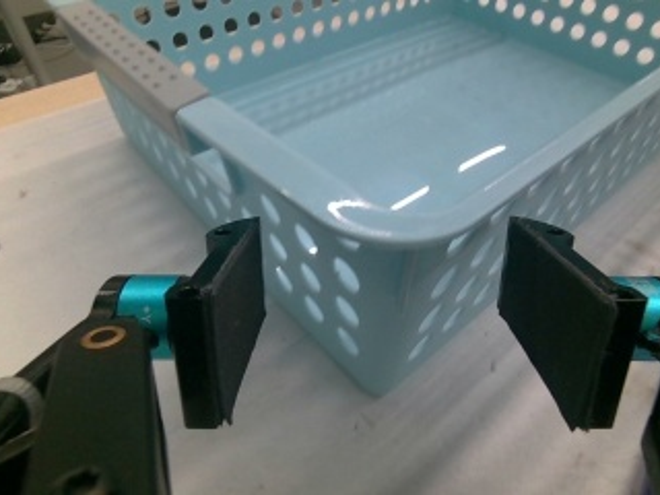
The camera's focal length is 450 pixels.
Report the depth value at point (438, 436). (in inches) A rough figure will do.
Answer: 5 in
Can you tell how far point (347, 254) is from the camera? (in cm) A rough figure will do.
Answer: 9 cm
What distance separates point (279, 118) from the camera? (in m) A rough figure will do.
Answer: 0.25 m
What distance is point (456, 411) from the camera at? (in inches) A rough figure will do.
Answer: 5 in
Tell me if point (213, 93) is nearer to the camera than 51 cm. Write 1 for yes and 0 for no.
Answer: 1
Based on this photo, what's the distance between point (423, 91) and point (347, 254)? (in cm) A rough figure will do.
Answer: 21 cm
